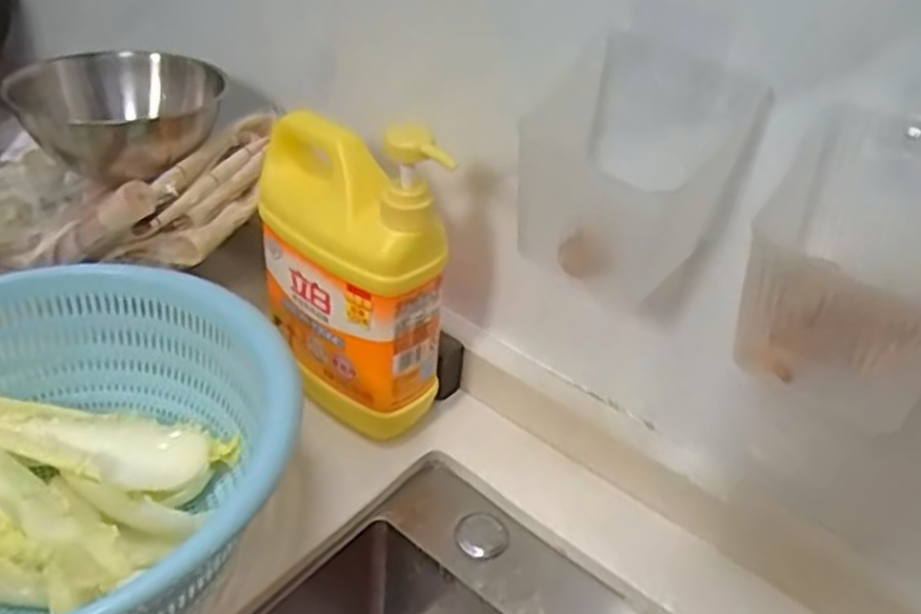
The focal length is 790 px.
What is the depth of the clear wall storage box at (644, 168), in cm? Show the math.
Edges: (680, 50), (572, 278)
Real size ≈ 13.8 cm
Size in the image = sqrt((680 - 572)^2 + (278 - 50)^2) = 252 px
Distance = focal length * real size / size in the image = 790 * 13.8 / 252 = 43.3 cm
